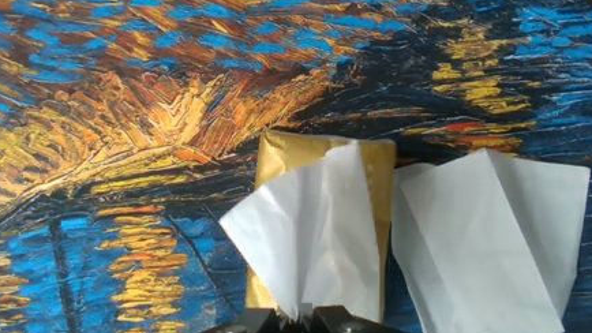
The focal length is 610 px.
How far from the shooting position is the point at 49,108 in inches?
17.60

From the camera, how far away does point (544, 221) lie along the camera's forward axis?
0.419 m

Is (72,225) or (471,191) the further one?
(72,225)

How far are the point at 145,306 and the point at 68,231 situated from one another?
7.7cm

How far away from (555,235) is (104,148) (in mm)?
321

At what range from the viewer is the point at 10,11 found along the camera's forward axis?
17.58 inches

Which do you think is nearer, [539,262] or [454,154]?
[539,262]

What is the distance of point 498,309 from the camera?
1.308 ft

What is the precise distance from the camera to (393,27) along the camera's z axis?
0.428m

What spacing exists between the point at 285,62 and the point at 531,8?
6.84 inches

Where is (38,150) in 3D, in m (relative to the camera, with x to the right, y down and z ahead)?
(-0.186, -0.012, 0.449)

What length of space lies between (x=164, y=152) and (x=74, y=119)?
0.228 ft

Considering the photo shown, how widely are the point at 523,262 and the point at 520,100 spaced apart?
111mm

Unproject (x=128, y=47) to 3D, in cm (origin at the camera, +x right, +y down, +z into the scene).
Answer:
(-12.0, -8.5, 44.1)

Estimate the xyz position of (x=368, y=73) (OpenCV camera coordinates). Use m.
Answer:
(0.051, -0.066, 0.431)

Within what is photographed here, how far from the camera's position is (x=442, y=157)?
0.429 m

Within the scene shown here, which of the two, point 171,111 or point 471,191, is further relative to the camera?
point 171,111

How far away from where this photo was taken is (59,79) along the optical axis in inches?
17.54

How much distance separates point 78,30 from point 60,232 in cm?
14.6

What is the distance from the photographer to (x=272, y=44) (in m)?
0.435

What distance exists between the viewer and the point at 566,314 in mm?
428
